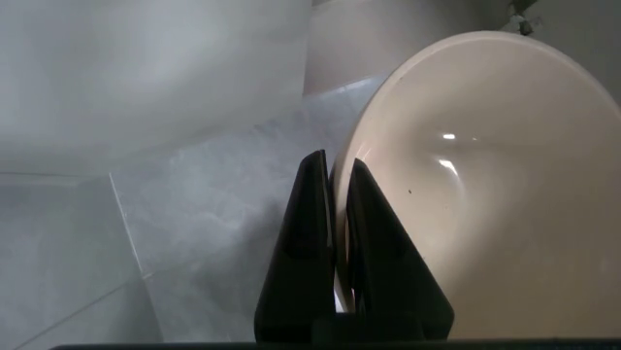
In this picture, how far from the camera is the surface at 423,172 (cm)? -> Estimated at 16.4 centimeters.
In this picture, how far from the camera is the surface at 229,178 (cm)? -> Estimated at 69.7 centimeters.
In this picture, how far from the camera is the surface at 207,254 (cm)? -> Estimated at 69.6 centimeters.
